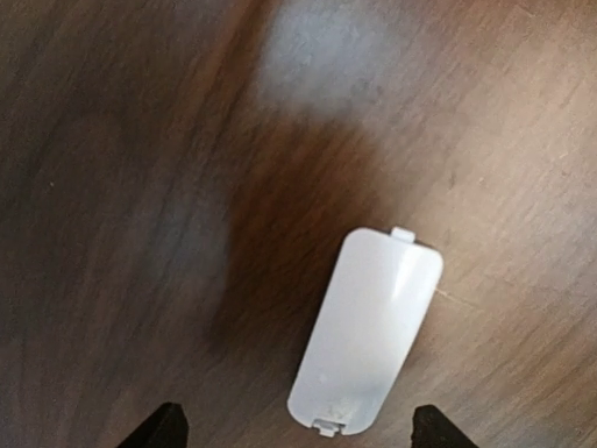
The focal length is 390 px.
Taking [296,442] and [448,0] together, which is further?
[296,442]

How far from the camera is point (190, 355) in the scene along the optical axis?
0.112 m

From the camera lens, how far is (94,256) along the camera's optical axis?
0.342 ft

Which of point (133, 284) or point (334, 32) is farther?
point (133, 284)

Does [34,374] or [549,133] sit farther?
[34,374]

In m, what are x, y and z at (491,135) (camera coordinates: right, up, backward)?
(0.049, 0.022, -0.090)

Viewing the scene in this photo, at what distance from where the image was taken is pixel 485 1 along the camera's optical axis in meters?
0.081

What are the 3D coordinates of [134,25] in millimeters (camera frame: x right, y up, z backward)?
(-42, 51, -86)

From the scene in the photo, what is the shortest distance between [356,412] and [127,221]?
0.086m

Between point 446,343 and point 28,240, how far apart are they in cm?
13.3

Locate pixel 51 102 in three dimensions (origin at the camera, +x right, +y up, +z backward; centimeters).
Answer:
(-7.0, 3.4, -9.2)

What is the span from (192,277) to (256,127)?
0.044 meters

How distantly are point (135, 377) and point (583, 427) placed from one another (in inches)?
6.92

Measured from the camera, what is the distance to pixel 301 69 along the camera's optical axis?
0.289ft

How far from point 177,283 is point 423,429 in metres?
0.076

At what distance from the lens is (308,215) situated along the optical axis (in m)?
0.098

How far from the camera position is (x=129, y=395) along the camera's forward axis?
0.389ft

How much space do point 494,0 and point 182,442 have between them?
5.57 inches

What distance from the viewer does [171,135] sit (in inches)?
3.70

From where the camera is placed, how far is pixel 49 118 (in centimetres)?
9.3

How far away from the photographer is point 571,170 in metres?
0.091
